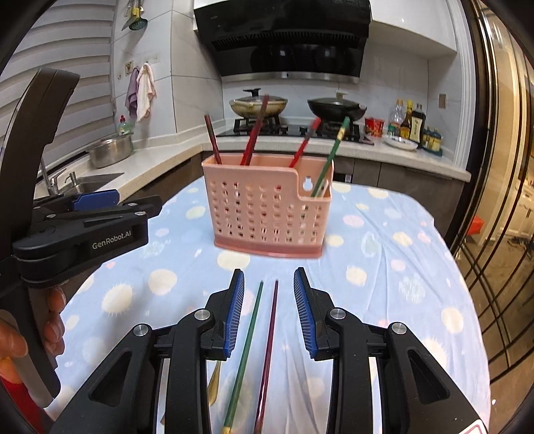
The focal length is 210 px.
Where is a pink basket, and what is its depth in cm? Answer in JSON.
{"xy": [269, 207], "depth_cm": 28.8}
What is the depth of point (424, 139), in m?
0.859
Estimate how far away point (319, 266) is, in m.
0.313
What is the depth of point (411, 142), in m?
0.844
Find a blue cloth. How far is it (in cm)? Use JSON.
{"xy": [384, 267], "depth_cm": 30.0}
